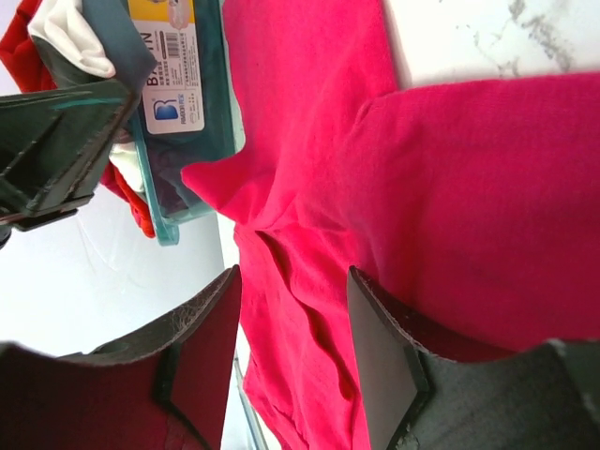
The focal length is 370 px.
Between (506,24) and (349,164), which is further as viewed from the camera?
(349,164)

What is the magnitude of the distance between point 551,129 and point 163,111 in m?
0.29

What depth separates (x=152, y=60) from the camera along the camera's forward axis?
0.836 feet

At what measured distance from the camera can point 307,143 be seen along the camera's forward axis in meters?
0.14

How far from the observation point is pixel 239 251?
13.06 inches

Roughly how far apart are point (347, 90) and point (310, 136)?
27 millimetres

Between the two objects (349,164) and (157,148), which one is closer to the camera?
(349,164)

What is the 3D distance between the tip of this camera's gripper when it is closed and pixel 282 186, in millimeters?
44

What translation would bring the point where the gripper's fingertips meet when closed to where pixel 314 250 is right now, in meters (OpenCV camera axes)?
(0.010, -0.008, 0.037)

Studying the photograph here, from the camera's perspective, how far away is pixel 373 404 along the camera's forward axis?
0.334 feet

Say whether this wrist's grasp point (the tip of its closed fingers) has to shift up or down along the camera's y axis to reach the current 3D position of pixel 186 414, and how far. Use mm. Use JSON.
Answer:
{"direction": "down", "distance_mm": 19}

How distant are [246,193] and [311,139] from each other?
0.10 meters

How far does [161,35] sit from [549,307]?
309mm

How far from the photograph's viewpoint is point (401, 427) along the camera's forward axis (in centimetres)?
7.4

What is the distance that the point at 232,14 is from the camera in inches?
9.56

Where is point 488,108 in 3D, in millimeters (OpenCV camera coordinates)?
(40, -25, 77)

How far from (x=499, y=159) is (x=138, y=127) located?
0.27 meters

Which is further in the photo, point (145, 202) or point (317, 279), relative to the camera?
point (145, 202)

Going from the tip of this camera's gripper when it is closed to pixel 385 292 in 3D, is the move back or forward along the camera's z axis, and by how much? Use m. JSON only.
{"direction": "back", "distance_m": 0.035}

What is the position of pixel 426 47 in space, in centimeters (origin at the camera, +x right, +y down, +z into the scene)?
(3.3, -4.6, 9.4)

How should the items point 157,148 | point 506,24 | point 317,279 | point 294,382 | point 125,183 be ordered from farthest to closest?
point 125,183, point 157,148, point 294,382, point 317,279, point 506,24

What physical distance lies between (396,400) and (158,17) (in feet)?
1.02

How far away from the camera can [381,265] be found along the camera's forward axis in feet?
0.39

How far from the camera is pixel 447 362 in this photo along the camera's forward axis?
51mm

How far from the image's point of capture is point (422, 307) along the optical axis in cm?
11.1

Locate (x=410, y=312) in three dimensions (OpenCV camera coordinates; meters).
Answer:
(0.029, 0.023, 0.096)

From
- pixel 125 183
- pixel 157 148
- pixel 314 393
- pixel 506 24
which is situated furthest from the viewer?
pixel 125 183
